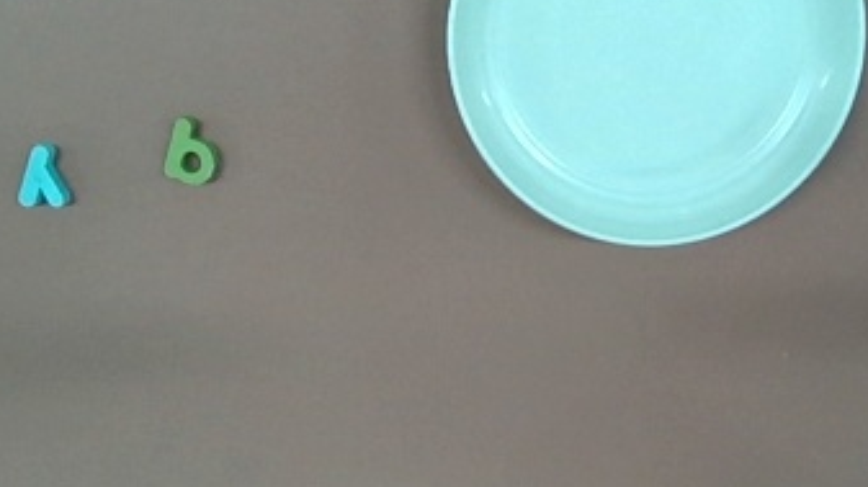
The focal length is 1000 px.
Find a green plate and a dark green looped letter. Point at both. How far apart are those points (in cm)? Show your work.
Green plate: pixel (655, 32), depth: about 49.1 cm
Dark green looped letter: pixel (194, 153), depth: about 51.5 cm
Gap across the image: about 24.3 cm
Depth gap = 51.5 - 49.1 = 2.4 cm
Distance = sqrt(gap across the image^2 + depth gap^2) = sqrt(24.3^2 + 2.4^2) = 24.4 cm
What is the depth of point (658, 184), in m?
0.52
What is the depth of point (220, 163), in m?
0.52
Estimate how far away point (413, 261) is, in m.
0.54
